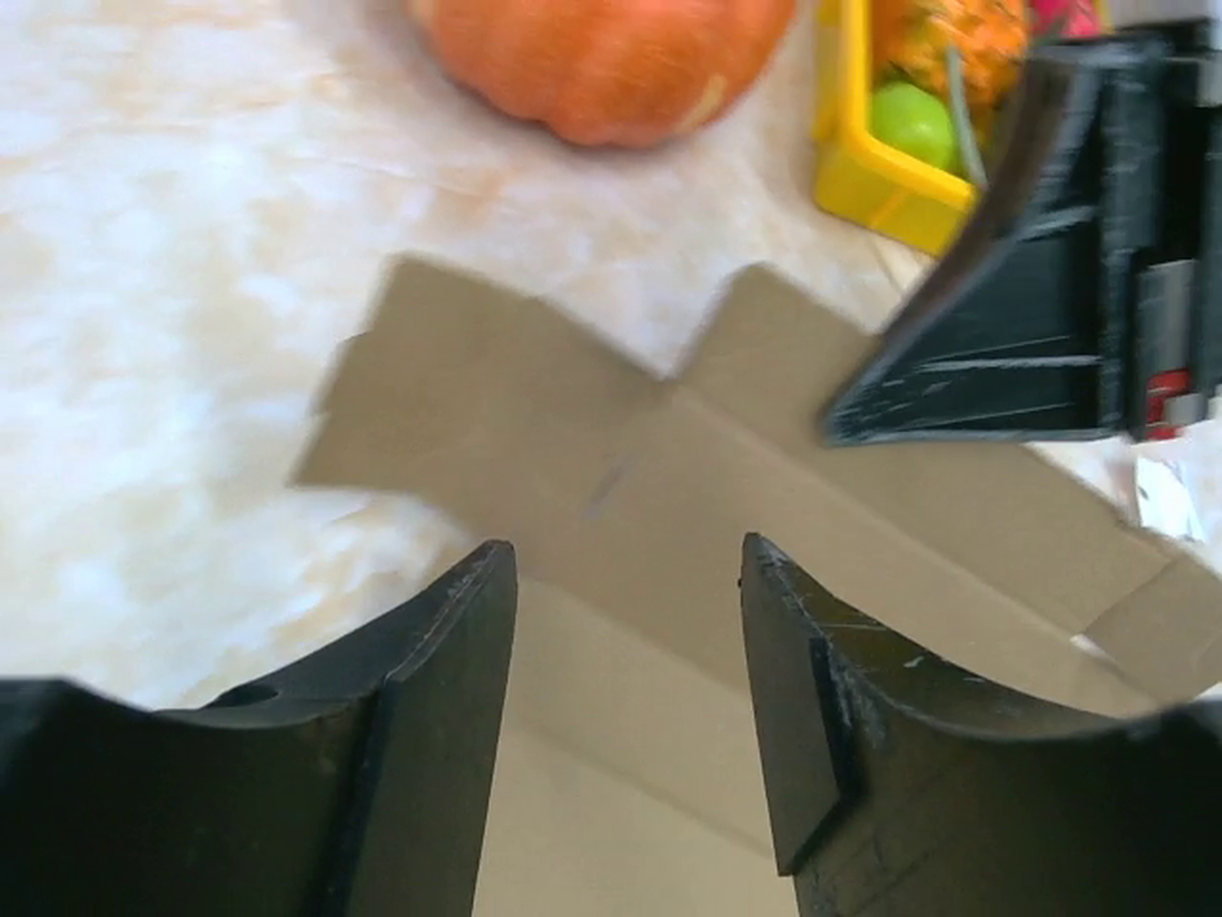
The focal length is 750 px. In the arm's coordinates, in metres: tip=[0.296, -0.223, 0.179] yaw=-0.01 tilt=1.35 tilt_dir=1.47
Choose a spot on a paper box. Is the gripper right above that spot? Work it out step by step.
Paper box: at (478, 402)
Spot straight below the gripper: (478, 689)
Gap right in the picture ≈ -0.022 m
Gap up in the picture ≈ 0.080 m
Picture right, in the arm's axes = (cos(yaw), sin(yaw)) = (cos(-0.01), sin(-0.01)) = (1.000, -0.010)
Picture up, in the arm's axes = (-sin(yaw), cos(yaw)) = (0.010, 1.000)
Move = gap right × picture right + gap up × picture up = -0.022 × (1.000, -0.010) + 0.080 × (0.010, 1.000) = (-0.021, 0.080) m
Target = tip + move = (0.296, -0.223) + (-0.021, 0.080) = (0.275, -0.143) m
Length of the move = √((-0.021)² + 0.080²) = 0.083 m
Lined up (within 0.02 m)? 0.083 ≥ 0.02, so no
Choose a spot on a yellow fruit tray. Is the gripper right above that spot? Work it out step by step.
Yellow fruit tray: at (867, 182)
Spot straight below the gripper: (478, 689)
Gap right in the picture ≈ 0.194 m
Gap up in the picture ≈ 0.293 m
Picture right, in the arm's axes = (cos(yaw), sin(yaw)) = (cos(-0.01), sin(-0.01)) = (1.000, -0.010)
Picture up, in the arm's axes = (-sin(yaw), cos(yaw)) = (0.010, 1.000)
Move = gap right × picture right + gap up × picture up = 0.194 × (1.000, -0.010) + 0.293 × (0.010, 1.000) = (0.197, 0.291) m
Target = tip + move = (0.296, -0.223) + (0.197, 0.291) = (0.493, 0.068) m
Length of the move = √(0.197² + 0.291²) = 0.351 m
Lined up (within 0.02 m)? 0.351 ≥ 0.02, so no
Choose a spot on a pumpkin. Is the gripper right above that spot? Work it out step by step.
Pumpkin: at (613, 71)
Spot straight below the gripper: (478, 689)
Gap right in the picture ≈ 0.022 m
Gap up in the picture ≈ 0.260 m
Picture right, in the arm's axes = (cos(yaw), sin(yaw)) = (cos(-0.01), sin(-0.01)) = (1.000, -0.010)
Picture up, in the arm's axes = (-sin(yaw), cos(yaw)) = (0.010, 1.000)
Move = gap right × picture right + gap up × picture up = 0.022 × (1.000, -0.010) + 0.260 × (0.010, 1.000) = (0.025, 0.260) m
Target = tip + move = (0.296, -0.223) + (0.025, 0.260) = (0.321, 0.037) m
Length of the move = √(0.025² + 0.260²) = 0.261 m
Lined up (within 0.02 m)? 0.261 ≥ 0.02, so no
